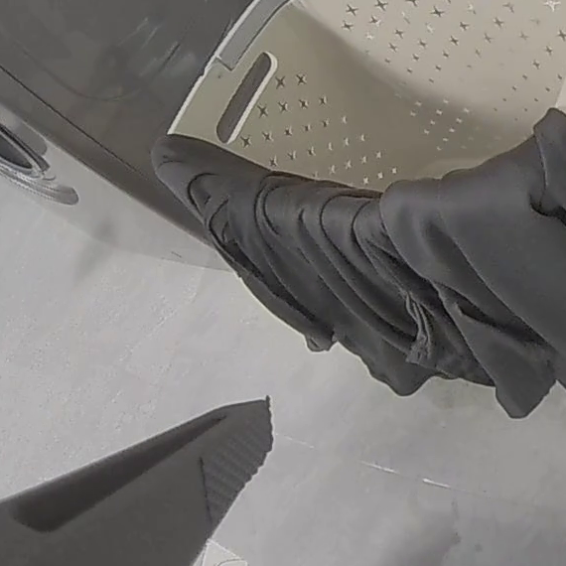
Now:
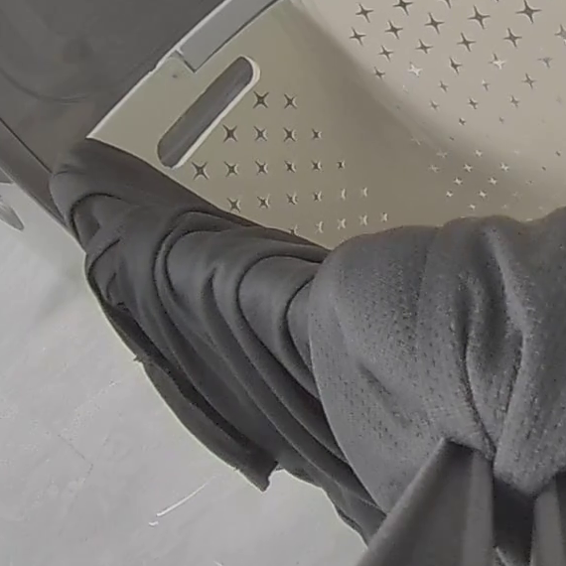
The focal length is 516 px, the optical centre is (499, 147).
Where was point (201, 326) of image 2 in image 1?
[295, 245]
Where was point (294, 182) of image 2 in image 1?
[312, 139]
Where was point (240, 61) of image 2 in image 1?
[263, 56]
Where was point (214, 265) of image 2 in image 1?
[302, 206]
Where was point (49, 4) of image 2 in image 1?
[90, 24]
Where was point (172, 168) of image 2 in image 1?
[227, 144]
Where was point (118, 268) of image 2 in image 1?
[230, 218]
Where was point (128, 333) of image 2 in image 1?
[236, 261]
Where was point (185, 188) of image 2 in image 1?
[241, 156]
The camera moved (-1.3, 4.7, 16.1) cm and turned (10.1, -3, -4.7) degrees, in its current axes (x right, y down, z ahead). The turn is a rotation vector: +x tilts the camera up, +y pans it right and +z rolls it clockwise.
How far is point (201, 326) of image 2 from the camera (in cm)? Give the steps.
Same point in image 1: (295, 245)
Lens distortion: too large to triangulate
Depth ≈ 20.2 cm
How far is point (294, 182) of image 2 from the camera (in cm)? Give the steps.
Same point in image 1: (312, 139)
Lens distortion: too large to triangulate
Depth ≈ 43.1 cm
